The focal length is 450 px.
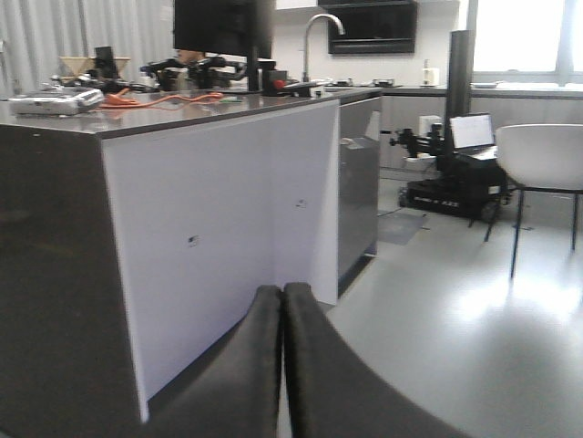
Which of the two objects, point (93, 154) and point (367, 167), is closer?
point (93, 154)

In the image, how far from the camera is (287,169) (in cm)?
165.0

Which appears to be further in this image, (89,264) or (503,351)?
(503,351)

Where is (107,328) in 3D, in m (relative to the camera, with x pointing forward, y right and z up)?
(0.952, -0.363, -0.269)

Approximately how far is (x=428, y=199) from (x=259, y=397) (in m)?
3.537

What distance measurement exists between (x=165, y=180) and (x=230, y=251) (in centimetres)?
39.0

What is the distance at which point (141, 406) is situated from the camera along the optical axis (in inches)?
34.50

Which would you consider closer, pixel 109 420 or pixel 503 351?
pixel 109 420

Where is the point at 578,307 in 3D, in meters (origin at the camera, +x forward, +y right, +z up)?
(2.024, 1.332, -0.483)

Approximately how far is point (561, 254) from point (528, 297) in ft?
2.369

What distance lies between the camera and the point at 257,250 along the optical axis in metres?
1.783

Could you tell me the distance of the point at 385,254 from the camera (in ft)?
8.423

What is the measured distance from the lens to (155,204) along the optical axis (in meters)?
1.005

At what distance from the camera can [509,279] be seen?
2.293 metres

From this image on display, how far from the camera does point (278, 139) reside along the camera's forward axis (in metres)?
1.519

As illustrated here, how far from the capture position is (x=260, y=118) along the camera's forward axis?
1.268m

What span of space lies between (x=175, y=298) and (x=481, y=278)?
5.367 feet
